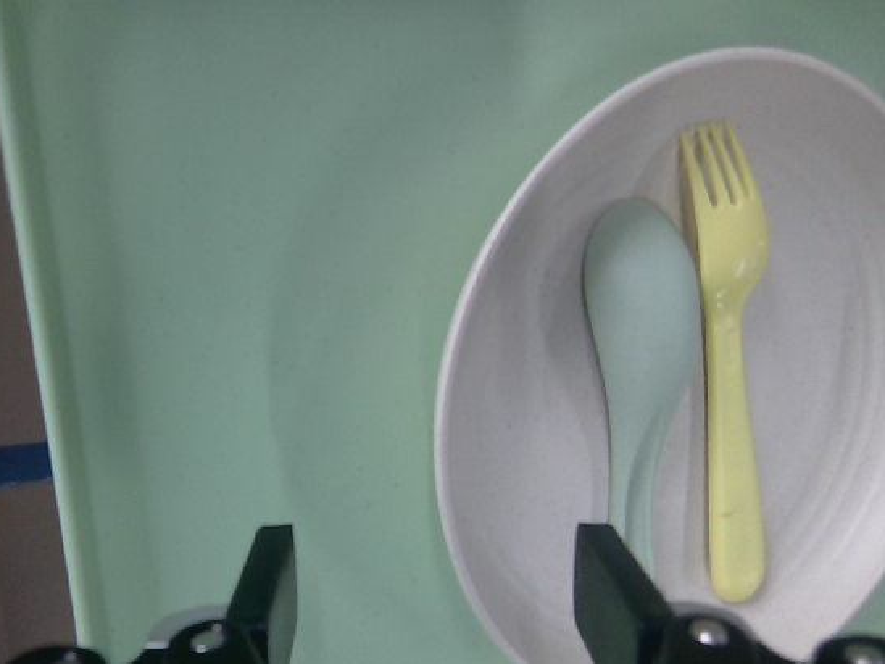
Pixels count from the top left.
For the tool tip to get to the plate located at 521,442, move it three centimetres to the right, one centimetre up and seven centimetres forward.
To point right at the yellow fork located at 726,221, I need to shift nine centimetres to the right and seven centimetres up.
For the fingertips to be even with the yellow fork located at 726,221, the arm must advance eight centimetres.
